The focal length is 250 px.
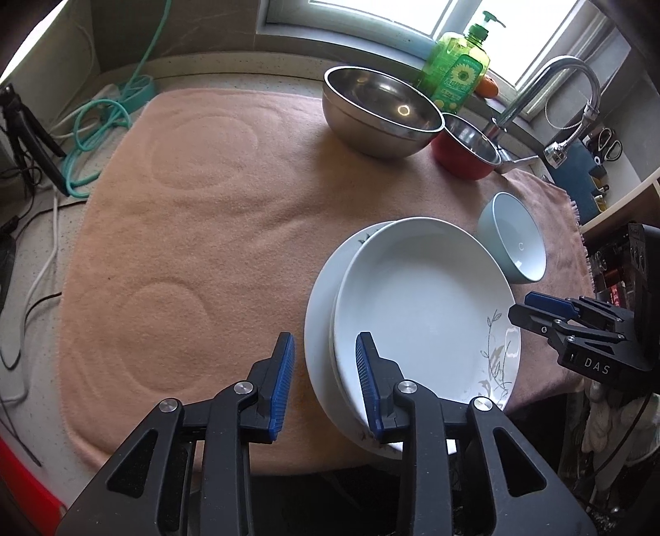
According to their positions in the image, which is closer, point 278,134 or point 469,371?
point 469,371

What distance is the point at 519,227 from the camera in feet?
0.821

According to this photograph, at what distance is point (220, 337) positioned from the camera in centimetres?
17.3

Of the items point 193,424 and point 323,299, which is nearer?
point 193,424

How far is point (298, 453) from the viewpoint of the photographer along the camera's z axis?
15.7 cm

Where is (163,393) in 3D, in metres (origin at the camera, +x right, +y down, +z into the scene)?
(-0.122, 0.090, 0.147)

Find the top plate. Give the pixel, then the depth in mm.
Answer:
(421, 305), 196 mm

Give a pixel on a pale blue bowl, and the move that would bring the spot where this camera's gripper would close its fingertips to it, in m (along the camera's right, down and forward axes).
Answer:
(516, 243), offset (0.241, -0.073, 0.123)

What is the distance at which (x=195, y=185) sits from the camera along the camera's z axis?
0.681 feet

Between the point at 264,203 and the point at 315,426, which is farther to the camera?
the point at 264,203

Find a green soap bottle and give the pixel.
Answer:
[458,70]

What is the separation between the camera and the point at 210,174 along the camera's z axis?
21.5 cm

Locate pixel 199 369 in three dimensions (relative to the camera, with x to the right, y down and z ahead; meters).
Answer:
(-0.094, 0.070, 0.162)

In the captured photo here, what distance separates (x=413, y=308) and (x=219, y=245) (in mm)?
167

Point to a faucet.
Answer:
[531,87]

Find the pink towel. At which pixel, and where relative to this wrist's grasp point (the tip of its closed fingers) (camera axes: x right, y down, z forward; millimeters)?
(198, 215), offset (-112, -87, 69)

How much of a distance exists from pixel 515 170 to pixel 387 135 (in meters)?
0.386

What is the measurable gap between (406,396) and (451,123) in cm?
38.1

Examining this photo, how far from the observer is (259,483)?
0.490 ft

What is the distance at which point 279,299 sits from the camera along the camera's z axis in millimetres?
193

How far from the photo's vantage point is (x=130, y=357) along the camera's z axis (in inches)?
5.82

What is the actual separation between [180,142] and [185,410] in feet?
0.887
